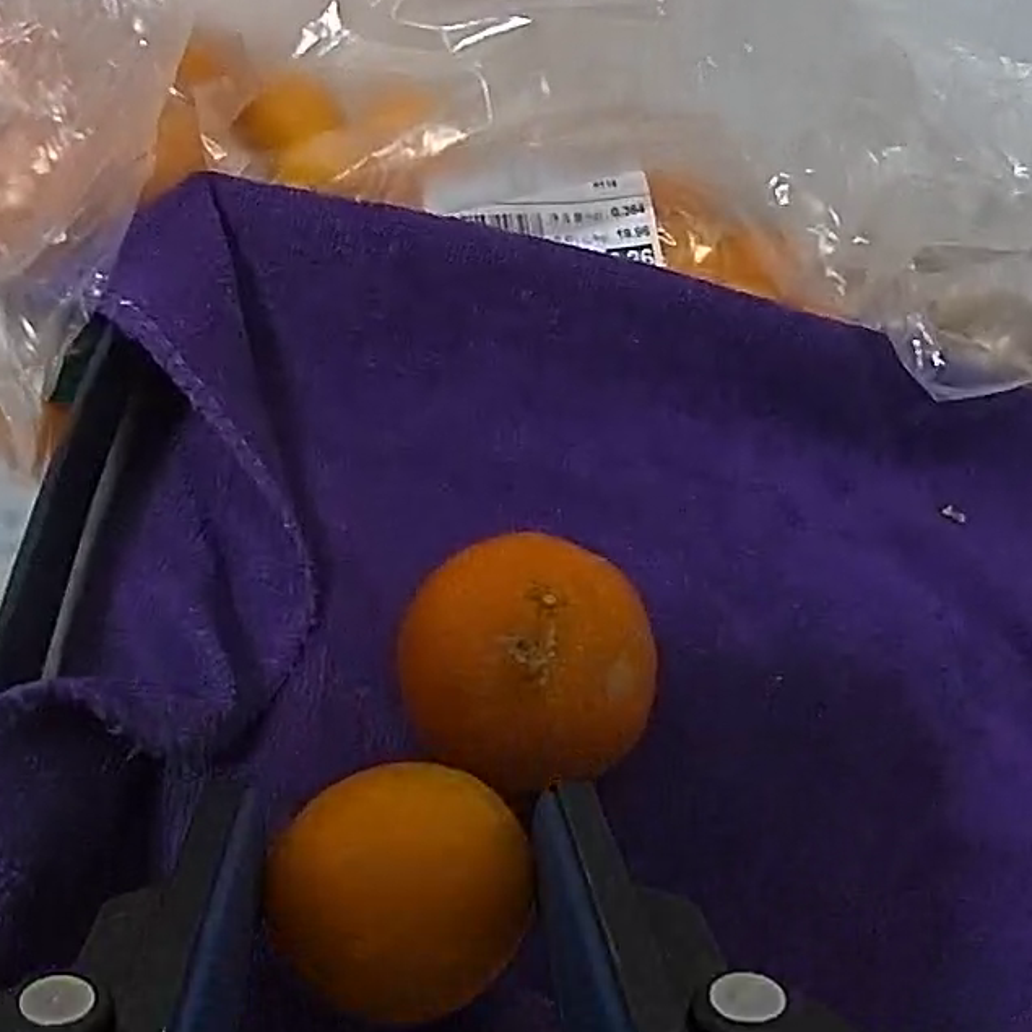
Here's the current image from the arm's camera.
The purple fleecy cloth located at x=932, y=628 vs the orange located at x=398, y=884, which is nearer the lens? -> the orange
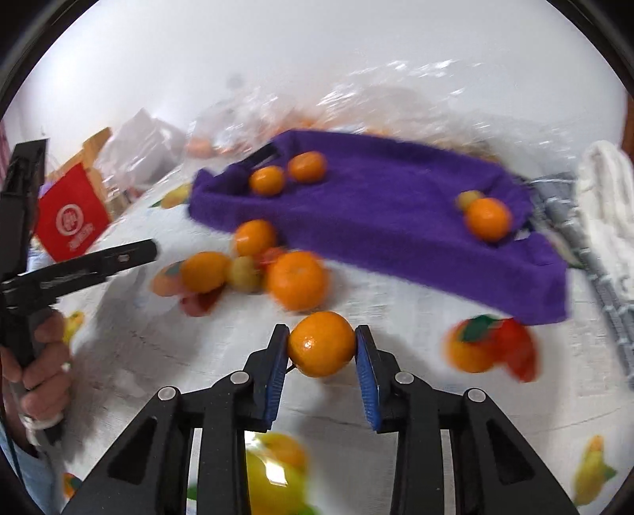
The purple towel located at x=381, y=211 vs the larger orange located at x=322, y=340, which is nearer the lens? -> the larger orange
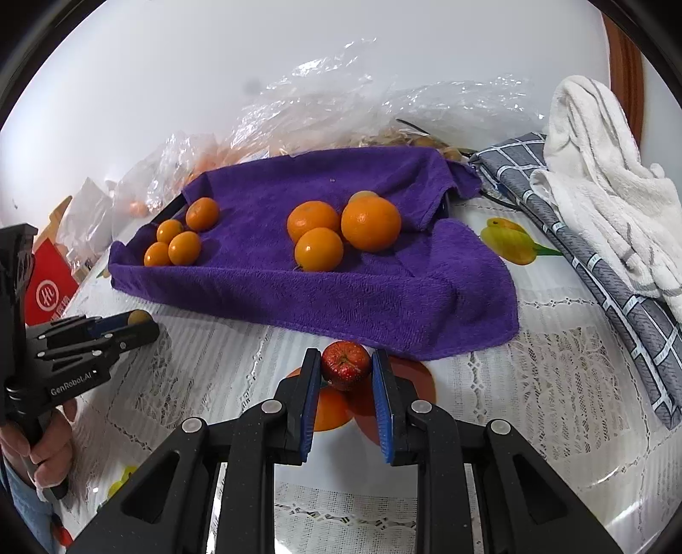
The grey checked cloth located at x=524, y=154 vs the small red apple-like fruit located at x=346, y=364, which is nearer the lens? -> the small red apple-like fruit
